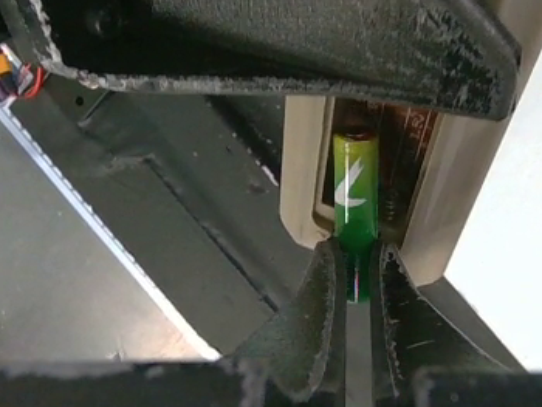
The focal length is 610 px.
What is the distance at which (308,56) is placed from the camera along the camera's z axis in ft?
0.347

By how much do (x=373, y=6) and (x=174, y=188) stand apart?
1.071 feet

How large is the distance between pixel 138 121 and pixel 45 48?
0.983 feet

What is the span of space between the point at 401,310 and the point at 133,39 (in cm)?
7.0

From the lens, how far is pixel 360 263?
123mm

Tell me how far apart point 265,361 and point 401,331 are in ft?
0.071

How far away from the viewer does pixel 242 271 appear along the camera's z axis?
0.406 m

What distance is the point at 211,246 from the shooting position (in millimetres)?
409

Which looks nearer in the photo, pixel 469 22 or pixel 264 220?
pixel 469 22

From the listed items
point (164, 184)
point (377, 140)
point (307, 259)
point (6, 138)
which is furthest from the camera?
point (6, 138)

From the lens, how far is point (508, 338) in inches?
13.74

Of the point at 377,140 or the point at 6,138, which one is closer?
the point at 377,140

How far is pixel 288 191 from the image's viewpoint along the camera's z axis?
0.519 ft

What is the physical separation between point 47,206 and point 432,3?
41.2 centimetres

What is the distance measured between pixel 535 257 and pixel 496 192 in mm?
44

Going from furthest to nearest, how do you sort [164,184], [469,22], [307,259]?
[164,184] > [307,259] > [469,22]

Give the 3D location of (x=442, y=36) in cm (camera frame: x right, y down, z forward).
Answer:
(2.7, -2.6, 9.1)

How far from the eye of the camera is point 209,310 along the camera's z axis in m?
0.422

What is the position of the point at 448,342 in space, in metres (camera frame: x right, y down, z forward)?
(0.025, 0.019, 0.082)

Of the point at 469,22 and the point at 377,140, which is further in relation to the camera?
the point at 377,140

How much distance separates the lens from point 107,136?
41.9 cm

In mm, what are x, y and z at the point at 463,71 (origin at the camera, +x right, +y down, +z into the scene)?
(31, -21, 94)

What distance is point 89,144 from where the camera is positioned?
42.7 cm
